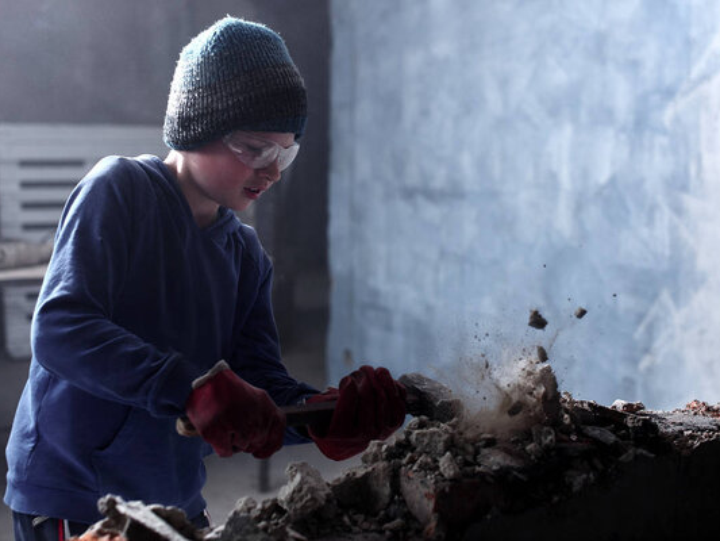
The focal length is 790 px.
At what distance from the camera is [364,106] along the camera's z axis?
16.4ft

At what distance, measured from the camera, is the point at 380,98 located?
4.83 meters

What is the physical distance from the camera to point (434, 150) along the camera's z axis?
4.30 m

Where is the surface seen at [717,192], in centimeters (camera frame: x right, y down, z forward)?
(115, -25, 254)

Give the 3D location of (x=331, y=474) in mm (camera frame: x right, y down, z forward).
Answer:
(-158, 1127, 4357)

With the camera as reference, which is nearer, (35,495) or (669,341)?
(35,495)

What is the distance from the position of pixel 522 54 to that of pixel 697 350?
158 centimetres

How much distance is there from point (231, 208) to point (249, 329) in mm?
321

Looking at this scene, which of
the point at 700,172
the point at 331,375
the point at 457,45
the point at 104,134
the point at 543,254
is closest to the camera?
the point at 700,172

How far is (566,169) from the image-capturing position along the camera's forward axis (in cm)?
324

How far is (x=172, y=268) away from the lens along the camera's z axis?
164 centimetres

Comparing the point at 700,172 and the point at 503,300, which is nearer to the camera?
the point at 700,172

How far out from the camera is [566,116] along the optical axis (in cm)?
324

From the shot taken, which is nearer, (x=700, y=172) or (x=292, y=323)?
(x=700, y=172)

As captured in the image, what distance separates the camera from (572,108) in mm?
3204

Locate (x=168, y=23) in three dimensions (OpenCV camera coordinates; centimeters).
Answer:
(-167, -214, 680)

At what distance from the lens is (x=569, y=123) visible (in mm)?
3221

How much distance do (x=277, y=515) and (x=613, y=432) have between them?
0.74m

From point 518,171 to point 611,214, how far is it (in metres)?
0.68

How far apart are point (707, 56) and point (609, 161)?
545 millimetres

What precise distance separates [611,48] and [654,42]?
0.71 feet

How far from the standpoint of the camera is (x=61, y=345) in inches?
54.3

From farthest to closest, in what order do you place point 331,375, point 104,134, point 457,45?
point 104,134 → point 331,375 → point 457,45
